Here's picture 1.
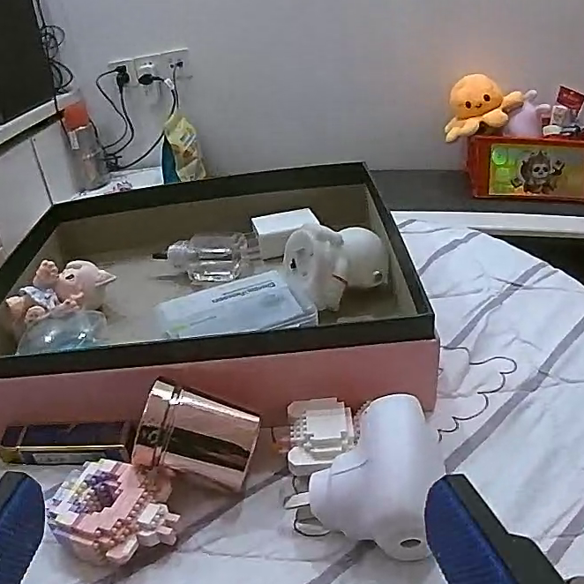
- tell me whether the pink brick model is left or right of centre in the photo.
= left
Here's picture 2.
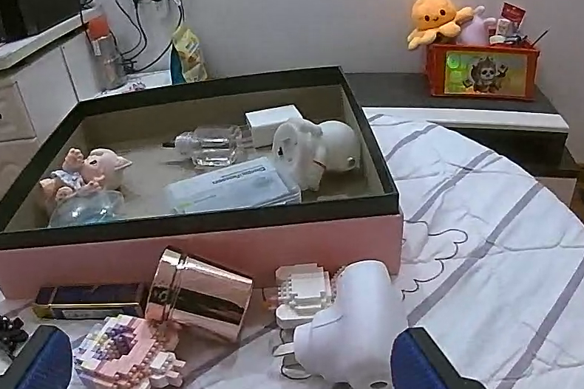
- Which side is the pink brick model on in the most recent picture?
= left
